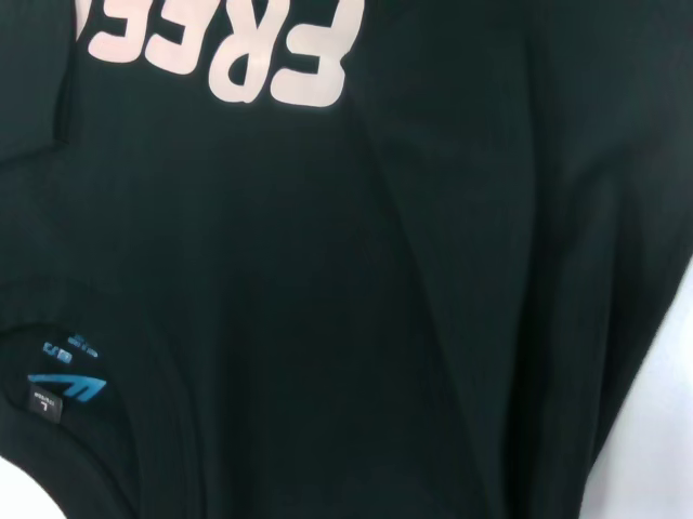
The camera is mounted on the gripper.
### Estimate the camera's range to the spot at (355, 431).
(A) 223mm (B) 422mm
(A) 223mm

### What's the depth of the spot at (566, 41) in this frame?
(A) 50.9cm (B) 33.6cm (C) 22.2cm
(C) 22.2cm

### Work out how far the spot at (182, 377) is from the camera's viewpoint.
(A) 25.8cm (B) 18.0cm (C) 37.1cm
(A) 25.8cm

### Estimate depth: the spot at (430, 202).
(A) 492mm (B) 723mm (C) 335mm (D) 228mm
(D) 228mm

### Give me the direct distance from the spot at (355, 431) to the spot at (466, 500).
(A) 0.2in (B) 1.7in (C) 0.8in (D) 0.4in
(B) 1.7in

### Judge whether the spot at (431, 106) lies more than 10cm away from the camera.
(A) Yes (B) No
(A) Yes

